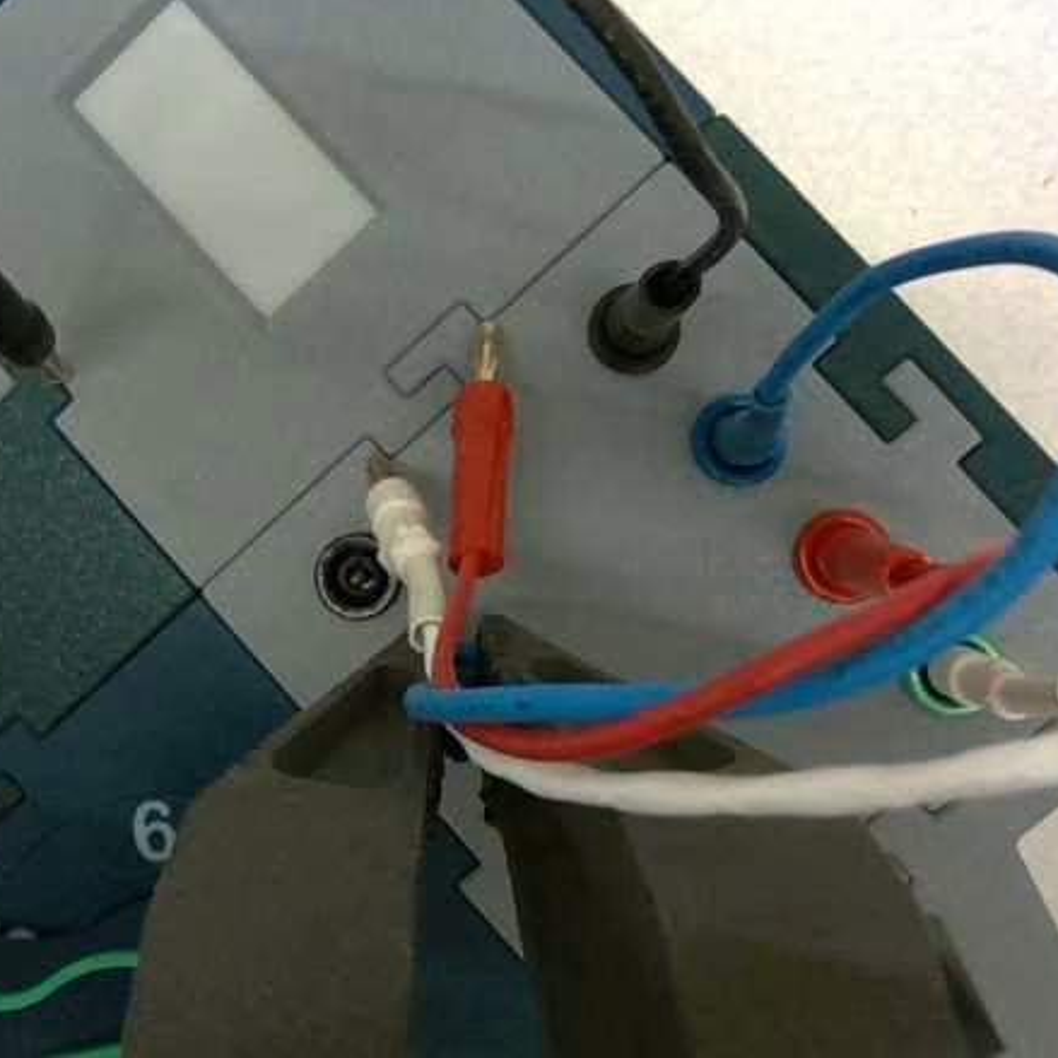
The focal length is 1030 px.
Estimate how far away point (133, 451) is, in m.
0.16
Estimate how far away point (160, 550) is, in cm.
15.8
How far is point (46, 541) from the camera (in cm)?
16.0
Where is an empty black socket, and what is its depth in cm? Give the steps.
Pixel: (357, 579)
Opposite edges: (331, 540), (371, 615)
Apparent span = sqrt((371 - 331)^2 + (615 - 540)^2) = 85 px
Real span: about 1.3 cm
Distance from the camera = focal length * real span / apparent span = 1030 * 1.3 / 85 = 15.8 cm
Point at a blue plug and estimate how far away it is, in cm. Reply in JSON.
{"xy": [743, 439], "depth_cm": 14.3}
